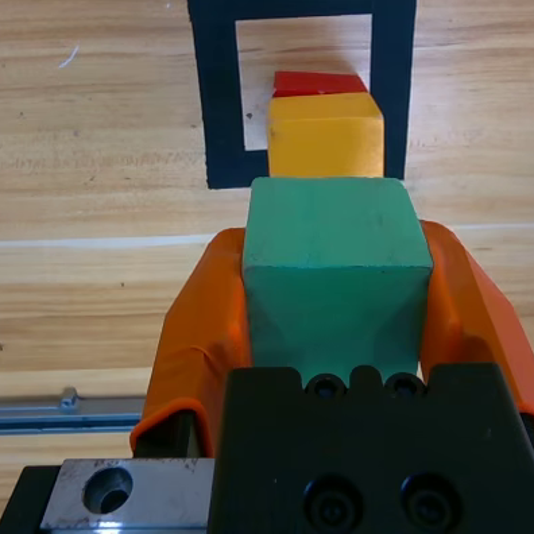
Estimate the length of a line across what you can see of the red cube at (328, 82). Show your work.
Real size ≈ 4.1 cm
Endpoints: (273, 85), (361, 81)
Size in the image = √((361 − 273)² + (85 − 81)²) = 88 px
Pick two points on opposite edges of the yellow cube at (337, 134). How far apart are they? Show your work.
Real size ≈ 3.9 cm
Endpoints: (268, 136), (383, 133)
Size in the image = √((383 − 268)² + (136 − 133)²) = 115 px
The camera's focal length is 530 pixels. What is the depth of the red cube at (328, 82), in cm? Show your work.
Distance = focal length × real size ÷ size in the image = 530 × 4.1 ÷ 88 = 24.7 cm
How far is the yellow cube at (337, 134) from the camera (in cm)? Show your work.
Distance = focal length × real size ÷ size in the image = 530 × 3.9 ÷ 115 = 18.0 cm
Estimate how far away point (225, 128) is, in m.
0.263
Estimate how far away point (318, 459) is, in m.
0.067
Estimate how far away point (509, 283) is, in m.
0.306
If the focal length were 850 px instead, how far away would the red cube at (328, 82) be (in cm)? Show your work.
Distance = focal length × real size ÷ size in the image = 850 × 4.1 ÷ 88 = 39.6 cm
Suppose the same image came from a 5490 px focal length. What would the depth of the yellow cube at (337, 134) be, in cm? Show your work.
Distance = focal length × real size ÷ size in the image = 5490 × 3.9 ÷ 115 = 186.2 cm
